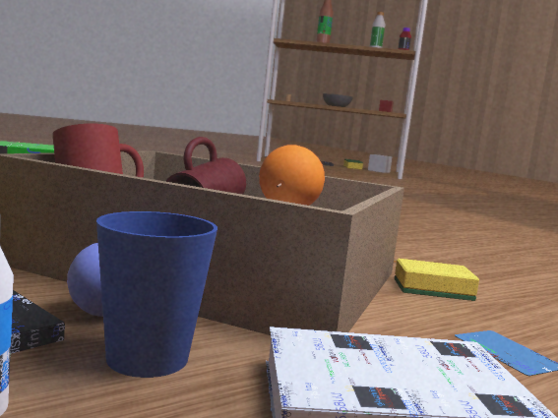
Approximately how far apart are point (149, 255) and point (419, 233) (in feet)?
2.61

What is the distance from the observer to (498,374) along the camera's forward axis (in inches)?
14.97

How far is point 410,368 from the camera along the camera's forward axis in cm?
37.4

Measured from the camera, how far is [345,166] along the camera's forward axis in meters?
2.42

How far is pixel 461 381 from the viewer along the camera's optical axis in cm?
36.3

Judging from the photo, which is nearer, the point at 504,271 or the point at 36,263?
the point at 36,263

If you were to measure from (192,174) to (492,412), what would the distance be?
43.0 centimetres

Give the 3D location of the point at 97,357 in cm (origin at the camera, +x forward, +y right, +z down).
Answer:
(40.2, -13.6, 11.1)

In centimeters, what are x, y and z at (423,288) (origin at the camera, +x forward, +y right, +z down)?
(64.7, 17.6, 9.7)

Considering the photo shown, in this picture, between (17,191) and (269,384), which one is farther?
(17,191)

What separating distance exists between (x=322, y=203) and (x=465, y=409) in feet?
1.46

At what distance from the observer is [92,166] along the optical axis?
1.922ft

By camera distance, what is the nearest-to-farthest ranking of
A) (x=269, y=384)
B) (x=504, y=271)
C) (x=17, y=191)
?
(x=269, y=384), (x=17, y=191), (x=504, y=271)

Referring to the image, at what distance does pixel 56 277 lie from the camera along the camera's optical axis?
0.56 metres

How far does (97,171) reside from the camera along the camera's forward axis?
20.86 inches

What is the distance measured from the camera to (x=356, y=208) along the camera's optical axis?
1.577ft

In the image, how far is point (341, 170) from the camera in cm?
235.2

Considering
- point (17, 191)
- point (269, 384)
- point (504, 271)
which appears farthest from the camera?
point (504, 271)

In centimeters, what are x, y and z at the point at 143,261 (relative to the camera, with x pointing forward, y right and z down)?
(35.4, -9.0, 3.5)

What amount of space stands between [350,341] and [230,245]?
0.462 ft

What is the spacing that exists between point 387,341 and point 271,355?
9.1 cm

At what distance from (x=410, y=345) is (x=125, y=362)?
214mm
